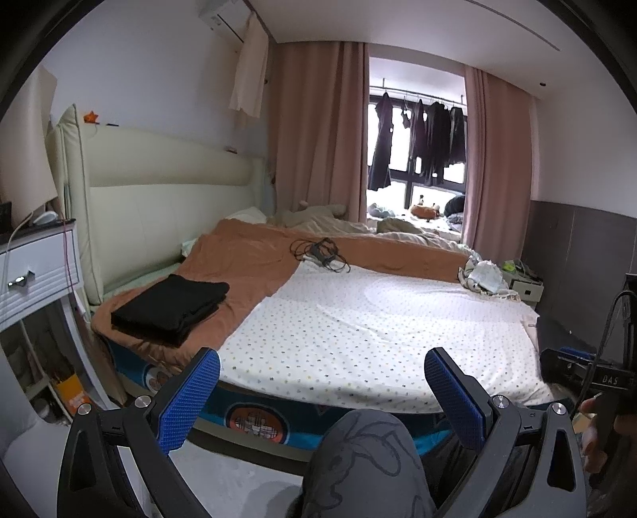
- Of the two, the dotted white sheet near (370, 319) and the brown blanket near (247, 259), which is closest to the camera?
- The dotted white sheet.
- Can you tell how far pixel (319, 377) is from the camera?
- 441 mm.
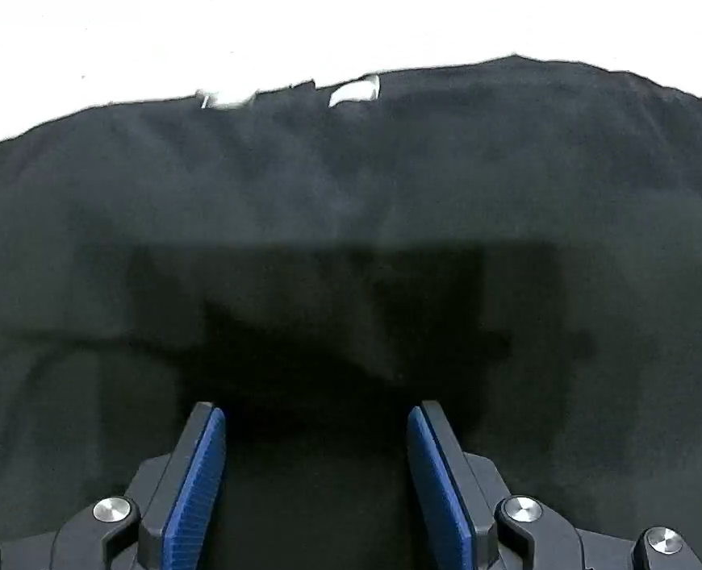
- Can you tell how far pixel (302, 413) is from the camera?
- 104 mm.
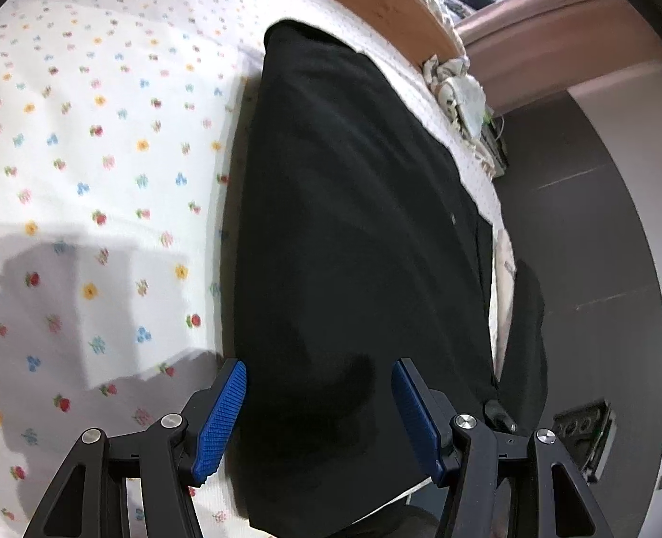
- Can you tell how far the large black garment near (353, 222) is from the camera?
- 145 mm.
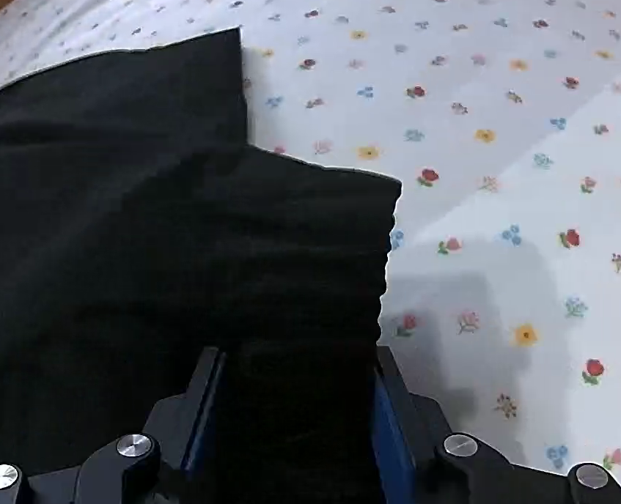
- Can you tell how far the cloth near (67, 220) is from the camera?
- 149 mm.
